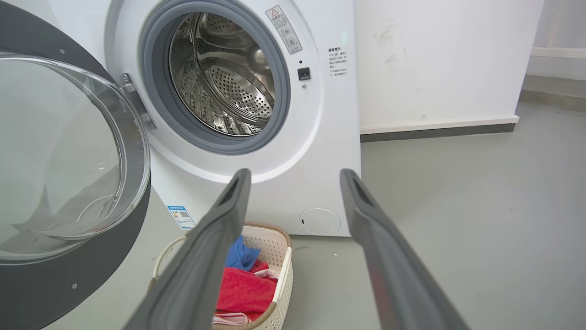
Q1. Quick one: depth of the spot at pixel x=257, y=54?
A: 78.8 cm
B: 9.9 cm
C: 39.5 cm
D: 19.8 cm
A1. A

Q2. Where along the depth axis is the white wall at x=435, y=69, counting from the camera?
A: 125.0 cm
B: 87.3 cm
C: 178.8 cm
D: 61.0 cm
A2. B

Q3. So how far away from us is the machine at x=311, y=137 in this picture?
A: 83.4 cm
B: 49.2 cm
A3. B

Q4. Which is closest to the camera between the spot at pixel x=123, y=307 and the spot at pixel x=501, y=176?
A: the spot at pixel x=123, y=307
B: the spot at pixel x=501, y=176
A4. A

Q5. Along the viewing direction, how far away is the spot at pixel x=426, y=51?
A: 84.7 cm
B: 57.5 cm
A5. A

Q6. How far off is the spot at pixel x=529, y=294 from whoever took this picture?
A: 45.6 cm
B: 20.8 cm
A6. A

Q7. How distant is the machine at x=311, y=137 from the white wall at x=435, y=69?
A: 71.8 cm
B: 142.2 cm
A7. A

